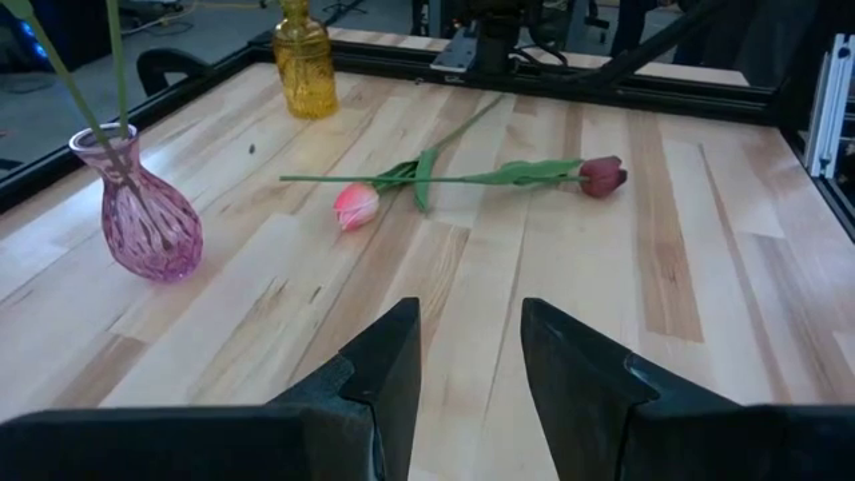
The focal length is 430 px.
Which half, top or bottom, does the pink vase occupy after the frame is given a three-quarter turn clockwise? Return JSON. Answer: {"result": "bottom"}
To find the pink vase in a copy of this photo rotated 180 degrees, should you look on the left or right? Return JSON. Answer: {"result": "right"}
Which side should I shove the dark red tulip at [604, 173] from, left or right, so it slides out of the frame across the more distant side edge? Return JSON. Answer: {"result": "right"}
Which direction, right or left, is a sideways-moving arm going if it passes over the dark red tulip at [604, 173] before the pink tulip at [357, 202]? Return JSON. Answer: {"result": "left"}
